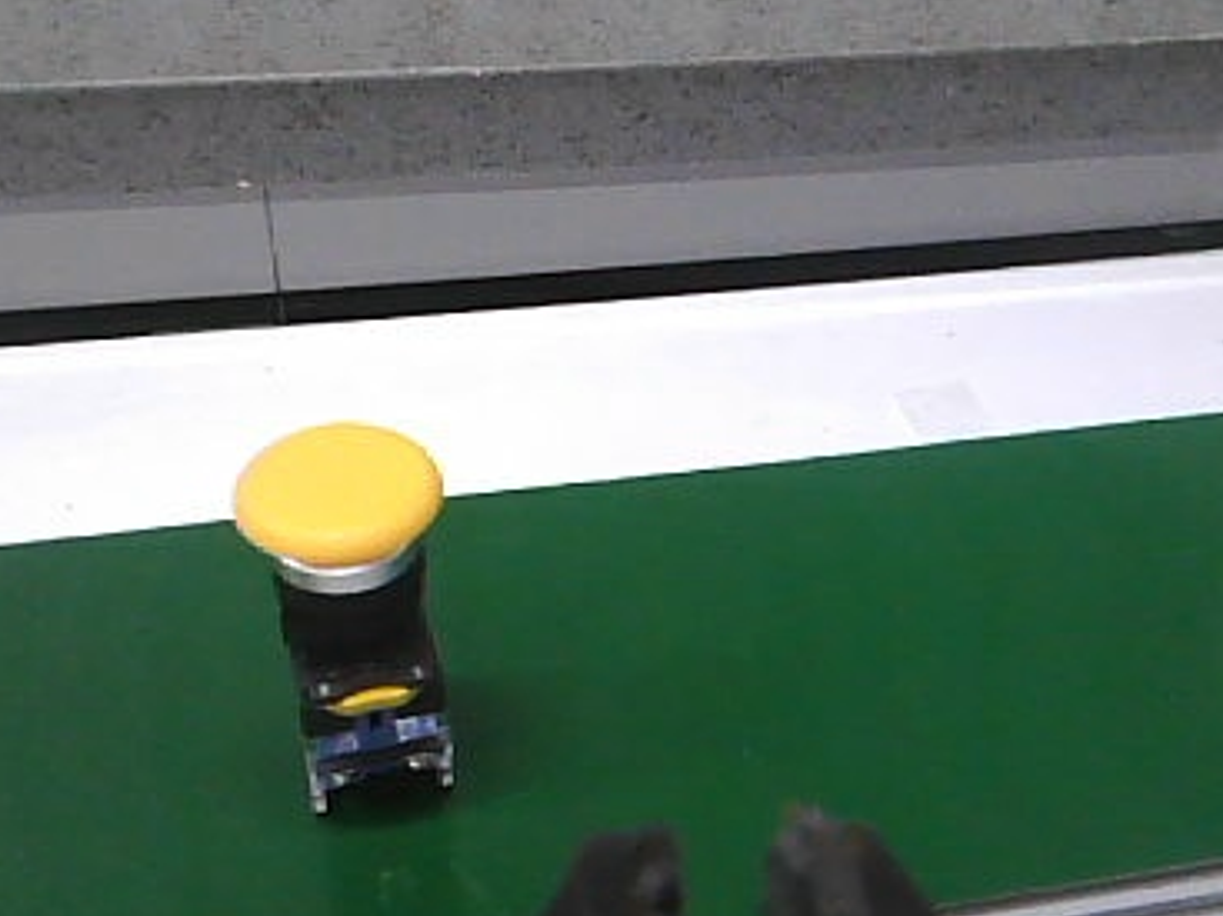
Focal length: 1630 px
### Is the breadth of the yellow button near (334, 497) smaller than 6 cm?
yes

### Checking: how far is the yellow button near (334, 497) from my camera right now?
30.0 cm

